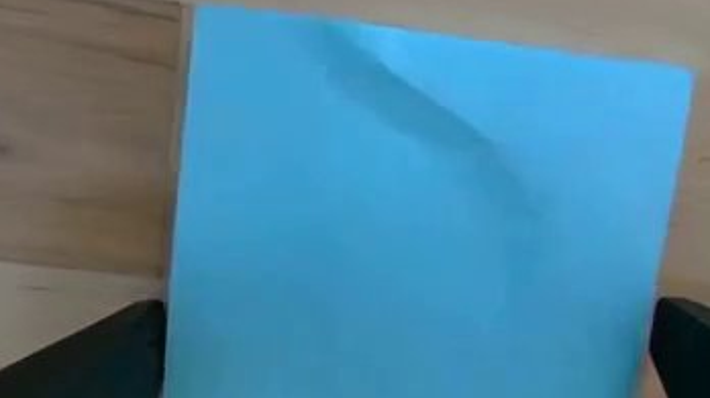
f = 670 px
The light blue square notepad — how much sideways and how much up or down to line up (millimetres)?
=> Right 1 mm and up 13 mm.
